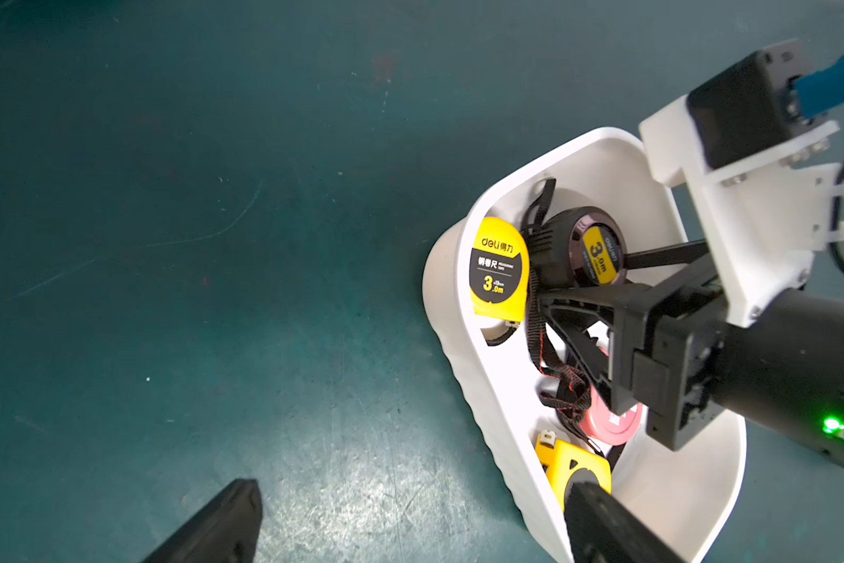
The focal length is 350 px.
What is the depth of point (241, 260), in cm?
17.2
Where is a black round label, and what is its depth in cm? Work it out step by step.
Position in the image: (495, 271)
Endpoints: (491, 303), (497, 254)
Apparent size = √((497 - 491)² + (303 - 254)²) = 49 px
Actual size ≈ 2.6 cm
Depth = focal length × actual size / apparent size = 350 × 2.6 / 49 = 18.6 cm
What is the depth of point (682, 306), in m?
0.157
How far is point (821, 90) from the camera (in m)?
0.106
